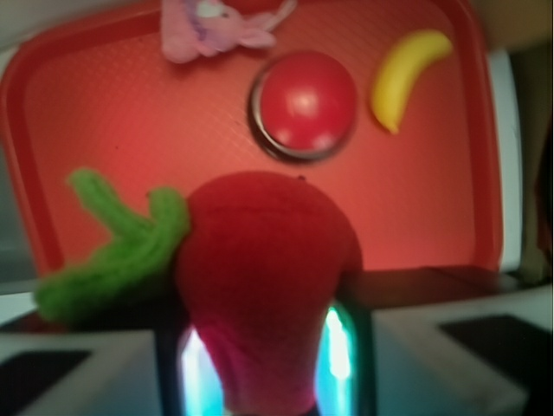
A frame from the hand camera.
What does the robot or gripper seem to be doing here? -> It seems to be picking up a plush toy from the tray or placing it there.
Say whether the red button near x=304, y=101 is located less than 45 centimeters from the camera that shot this. True or false? -> True
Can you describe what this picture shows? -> A gripper holds a dark red plush with a green fuzzy top over a red tray that has a round red button-like object, a small yellow banana and a pink plush toy on it.
Which of these two is further from the camera: pixel x=188, y=25, pixel x=334, y=152? Reply in plain English. -> Pixel x=334, y=152, it's more distant.
Calculate the distance from the red button near x=304, y=101 to pixel x=512, y=81. Reply in plain English. -> It comes to 20.9 centimeters.
Please determine whether pixel x=230, y=43 is closer to the camera than pixel x=535, y=197. True or false? -> True
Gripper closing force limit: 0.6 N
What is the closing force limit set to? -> 0.6 N
